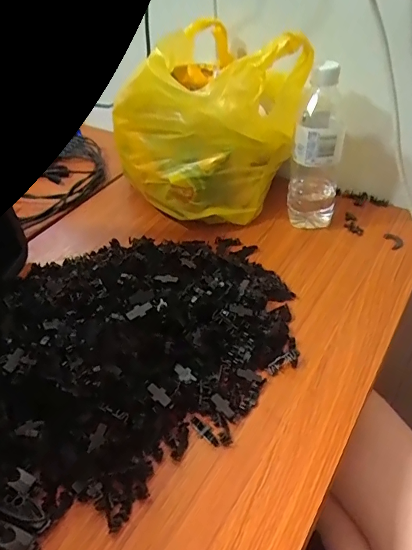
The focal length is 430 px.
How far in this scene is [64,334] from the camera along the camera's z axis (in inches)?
16.20

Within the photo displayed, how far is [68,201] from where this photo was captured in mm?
709

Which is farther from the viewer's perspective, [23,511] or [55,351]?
[55,351]

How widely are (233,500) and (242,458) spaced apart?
3.6 cm

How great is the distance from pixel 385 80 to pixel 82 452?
1.746 ft

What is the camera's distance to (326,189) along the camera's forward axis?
2.053ft

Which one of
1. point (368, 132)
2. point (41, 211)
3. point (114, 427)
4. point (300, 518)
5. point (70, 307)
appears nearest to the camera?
point (300, 518)

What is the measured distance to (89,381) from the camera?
0.387 m

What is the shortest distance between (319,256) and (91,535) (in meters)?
0.422

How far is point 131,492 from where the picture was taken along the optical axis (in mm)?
367

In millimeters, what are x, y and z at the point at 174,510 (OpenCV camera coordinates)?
(-26, 194, 357)

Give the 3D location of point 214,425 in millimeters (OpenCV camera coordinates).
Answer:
(8, 141, 405)

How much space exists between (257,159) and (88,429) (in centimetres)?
41.3

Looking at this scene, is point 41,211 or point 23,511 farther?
point 41,211

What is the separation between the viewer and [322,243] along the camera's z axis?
1.977ft

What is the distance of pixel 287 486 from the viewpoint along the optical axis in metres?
0.365

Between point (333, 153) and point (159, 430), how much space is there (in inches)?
15.44

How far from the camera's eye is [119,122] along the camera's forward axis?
609mm

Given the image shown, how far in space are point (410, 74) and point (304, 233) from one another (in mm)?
246

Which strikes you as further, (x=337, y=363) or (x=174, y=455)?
(x=337, y=363)

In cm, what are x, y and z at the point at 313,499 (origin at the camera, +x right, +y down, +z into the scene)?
(8.9, 18.5, 35.7)

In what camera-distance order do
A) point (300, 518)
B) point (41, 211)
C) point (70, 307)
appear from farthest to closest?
point (41, 211)
point (70, 307)
point (300, 518)

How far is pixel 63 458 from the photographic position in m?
0.377
